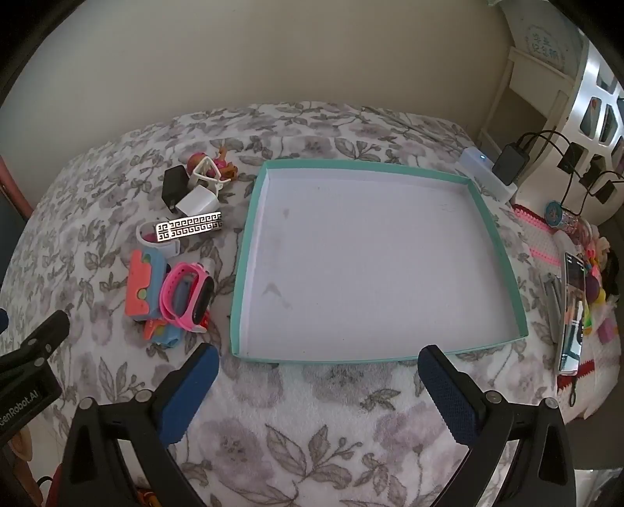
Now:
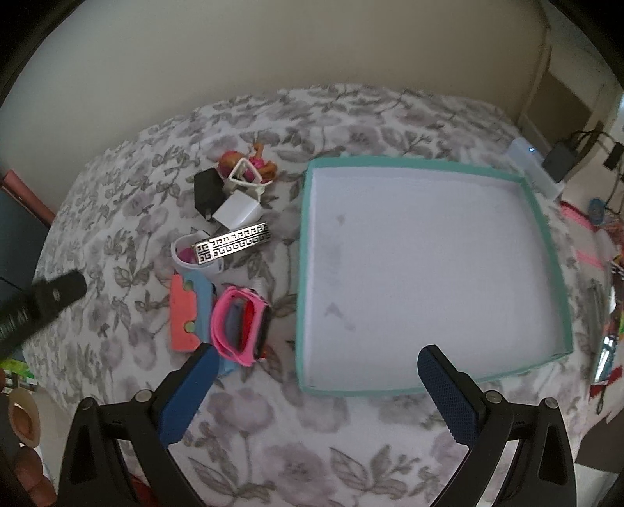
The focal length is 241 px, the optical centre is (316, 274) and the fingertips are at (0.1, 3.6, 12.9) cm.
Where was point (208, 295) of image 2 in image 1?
[162, 271]
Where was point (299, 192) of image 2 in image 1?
[252, 189]
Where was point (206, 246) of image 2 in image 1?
[165, 226]
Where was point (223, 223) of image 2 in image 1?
[183, 211]
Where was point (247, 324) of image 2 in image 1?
[191, 294]
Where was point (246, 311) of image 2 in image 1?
[193, 284]
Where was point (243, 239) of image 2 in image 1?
[198, 224]
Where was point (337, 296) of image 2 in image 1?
[277, 277]
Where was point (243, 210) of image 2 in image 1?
[202, 201]
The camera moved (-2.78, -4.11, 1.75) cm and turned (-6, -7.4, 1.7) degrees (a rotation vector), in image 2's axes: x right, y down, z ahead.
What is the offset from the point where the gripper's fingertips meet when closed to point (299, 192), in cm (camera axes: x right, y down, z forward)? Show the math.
Same point in image 1: (252, 189)
Lens distortion: too large to triangulate
Depth by eye ≈ 26.4 cm
Right of the camera ≈ -2.0 cm
Down from the camera ≈ -9.5 cm
Offset = (right, down, depth) − fingertips = (-2.0, -9.5, 26.4) − (0.1, 3.6, 12.9) = (-2.1, -13.1, 13.5) cm
Between the fingers? no
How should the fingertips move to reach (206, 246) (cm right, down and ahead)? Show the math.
Same point in image 1: (165, 226)
Lens distortion: too large to triangulate
Depth by eye ≈ 20.1 cm
Right of the camera ≈ -10.0 cm
Down from the camera ≈ -2.6 cm
Offset = (right, down, depth) − fingertips = (-10.0, -2.6, 20.1) − (0.1, 3.6, 12.9) = (-10.1, -6.2, 7.2) cm
Between the fingers? no
